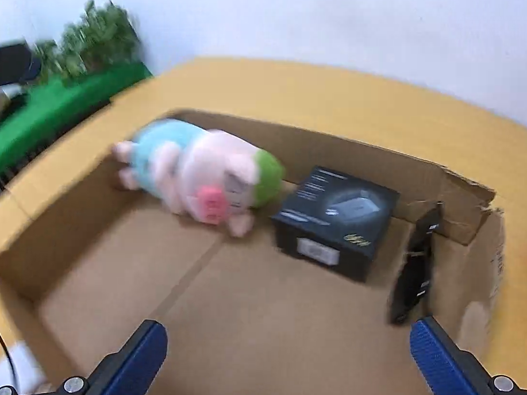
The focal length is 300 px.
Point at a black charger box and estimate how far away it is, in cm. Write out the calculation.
Pixel: (335, 220)
Edges: (283, 200), (382, 239)
Apparent size = √((382 − 283)² + (239 − 200)²) = 106 px
Actual size ≈ 10.0 cm
Depth = focal length × actual size / apparent size = 300 × 10.0 / 106 = 28.3 cm
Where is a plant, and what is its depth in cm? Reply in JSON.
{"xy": [94, 42], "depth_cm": 76.9}
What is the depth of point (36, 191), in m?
0.420
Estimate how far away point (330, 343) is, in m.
0.235
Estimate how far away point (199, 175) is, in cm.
27.1
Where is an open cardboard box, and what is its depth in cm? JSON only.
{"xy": [61, 208], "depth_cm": 27.0}
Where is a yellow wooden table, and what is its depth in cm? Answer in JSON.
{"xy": [335, 88], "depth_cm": 60.4}
